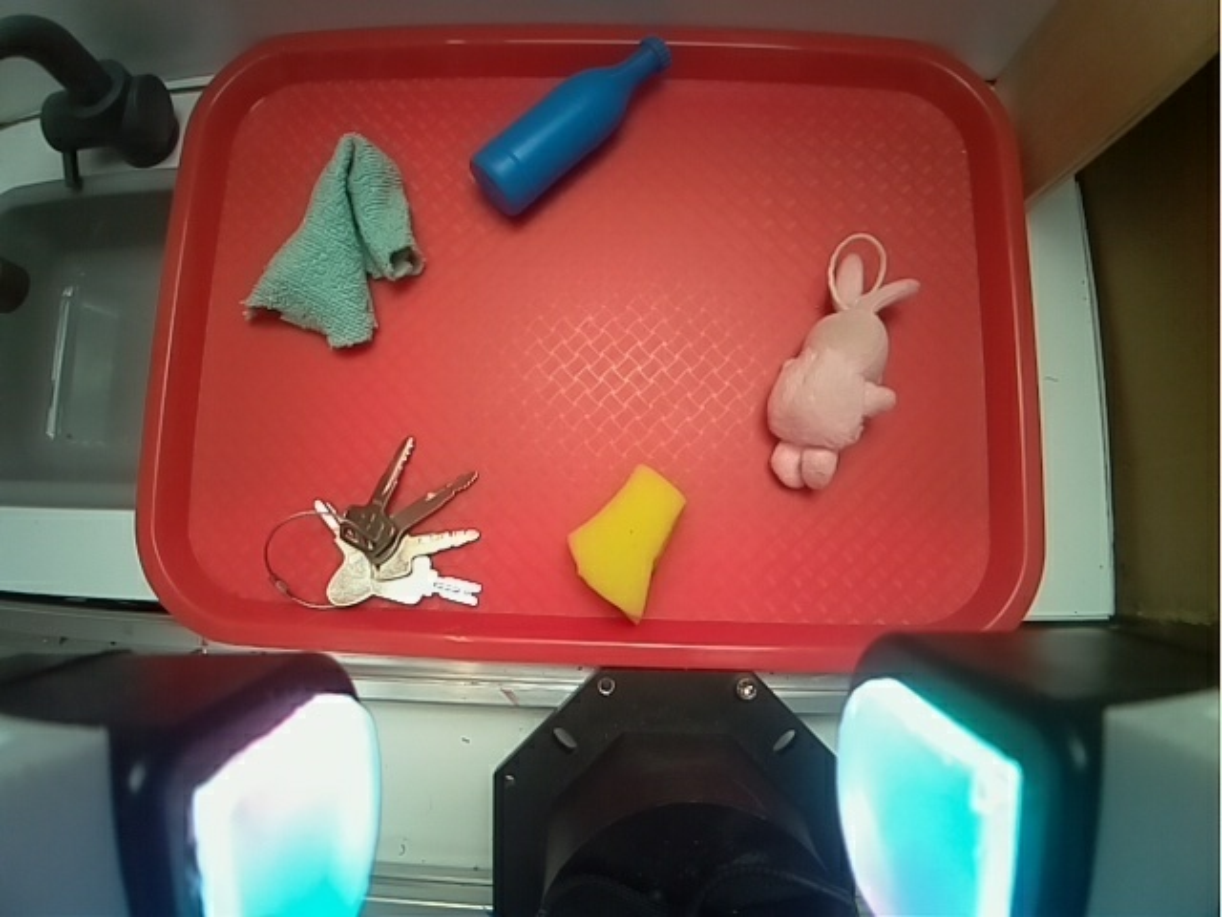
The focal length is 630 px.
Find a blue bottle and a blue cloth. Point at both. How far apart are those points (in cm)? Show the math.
Blue bottle: pixel (554, 130), depth: about 29.6 cm
Blue cloth: pixel (340, 245), depth: about 30.4 cm
Difference in the image plane: about 11.7 cm
Depth difference = 30.4 - 29.6 = 0.8 cm
Distance = sqrt(difference in the image plane^2 + depth difference^2) = sqrt(11.7^2 + 0.8^2) = 11.7 cm
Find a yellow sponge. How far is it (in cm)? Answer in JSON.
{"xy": [627, 541], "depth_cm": 28.4}
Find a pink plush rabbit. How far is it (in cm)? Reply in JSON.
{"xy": [835, 377], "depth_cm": 28.1}
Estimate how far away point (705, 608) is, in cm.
29.9
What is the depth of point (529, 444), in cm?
30.8
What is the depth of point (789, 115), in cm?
32.1
